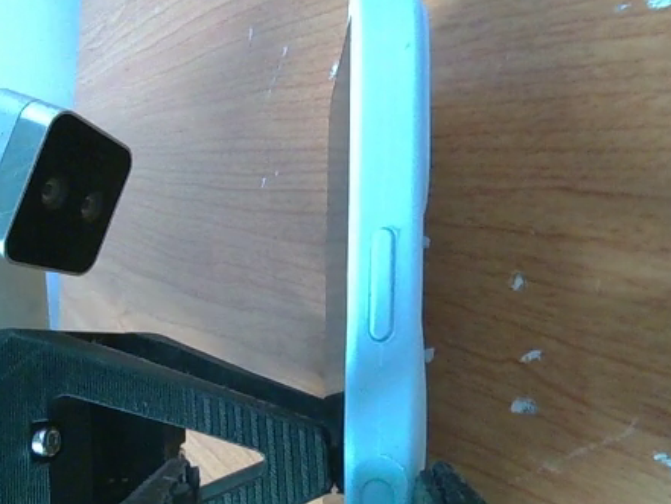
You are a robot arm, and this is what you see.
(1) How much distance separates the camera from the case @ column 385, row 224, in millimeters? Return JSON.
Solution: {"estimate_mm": 92}
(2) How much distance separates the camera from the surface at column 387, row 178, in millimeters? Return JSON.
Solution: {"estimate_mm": 93}
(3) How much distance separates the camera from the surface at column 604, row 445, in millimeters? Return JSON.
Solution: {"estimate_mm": 115}
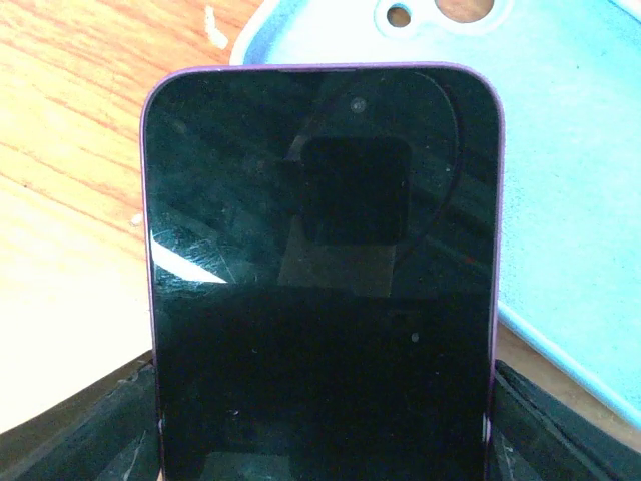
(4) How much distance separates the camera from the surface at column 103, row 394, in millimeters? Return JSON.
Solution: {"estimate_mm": 68}
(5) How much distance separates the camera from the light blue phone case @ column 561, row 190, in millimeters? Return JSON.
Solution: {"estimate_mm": 98}
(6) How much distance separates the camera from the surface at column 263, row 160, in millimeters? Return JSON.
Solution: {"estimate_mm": 76}
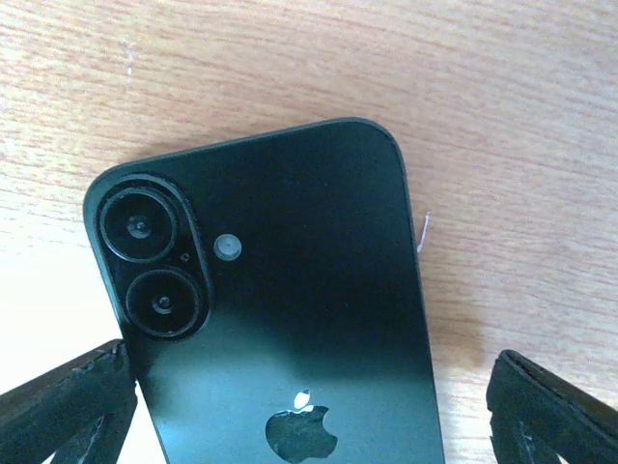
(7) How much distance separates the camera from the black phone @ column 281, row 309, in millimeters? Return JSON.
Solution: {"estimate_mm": 88}
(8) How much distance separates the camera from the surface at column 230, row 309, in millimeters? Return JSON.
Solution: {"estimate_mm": 87}
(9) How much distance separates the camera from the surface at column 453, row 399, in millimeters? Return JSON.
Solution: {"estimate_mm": 104}
